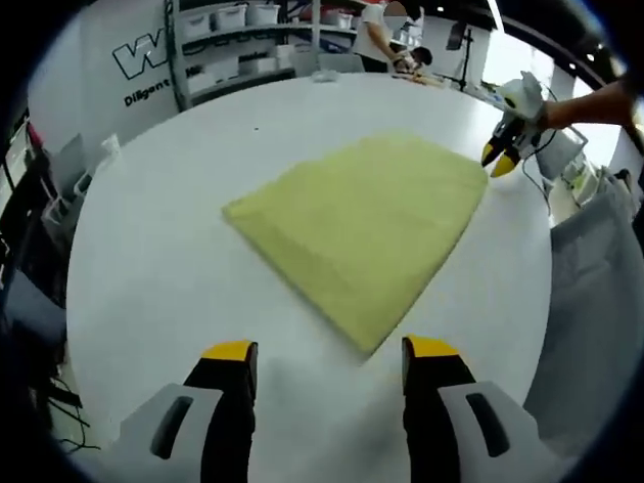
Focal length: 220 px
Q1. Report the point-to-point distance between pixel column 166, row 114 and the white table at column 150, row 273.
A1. 96.5 inches

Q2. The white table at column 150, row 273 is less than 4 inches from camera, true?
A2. nope

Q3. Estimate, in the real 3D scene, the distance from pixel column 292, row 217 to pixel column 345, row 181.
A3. 3.5 inches

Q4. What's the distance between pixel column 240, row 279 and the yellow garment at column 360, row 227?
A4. 5.0 inches

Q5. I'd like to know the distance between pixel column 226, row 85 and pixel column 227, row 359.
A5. 87.3 inches

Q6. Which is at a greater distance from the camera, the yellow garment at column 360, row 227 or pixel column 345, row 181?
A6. pixel column 345, row 181

